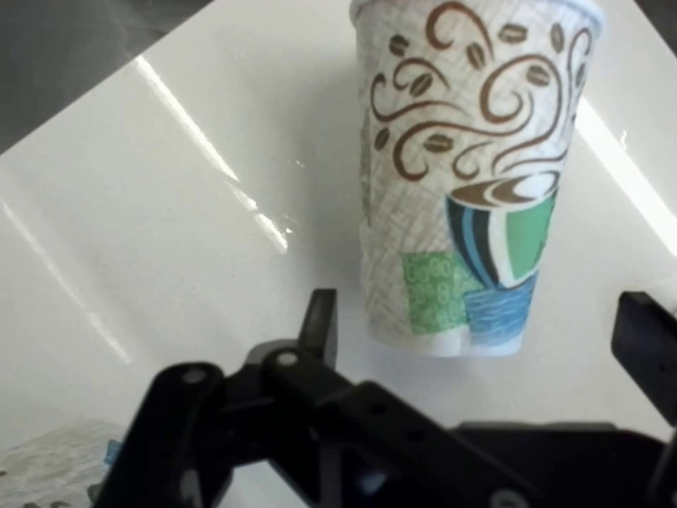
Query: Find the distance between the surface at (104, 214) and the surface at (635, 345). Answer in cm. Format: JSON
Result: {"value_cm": 20.4}
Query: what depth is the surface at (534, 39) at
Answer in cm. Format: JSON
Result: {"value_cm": 14.1}
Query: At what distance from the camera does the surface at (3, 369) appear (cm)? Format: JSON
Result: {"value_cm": 22.2}
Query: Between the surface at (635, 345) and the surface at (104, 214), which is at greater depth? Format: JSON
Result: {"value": "surface at (104, 214)"}
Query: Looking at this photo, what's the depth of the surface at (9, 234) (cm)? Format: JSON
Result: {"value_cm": 22.4}
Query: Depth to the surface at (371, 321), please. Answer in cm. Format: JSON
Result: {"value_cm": 17.9}
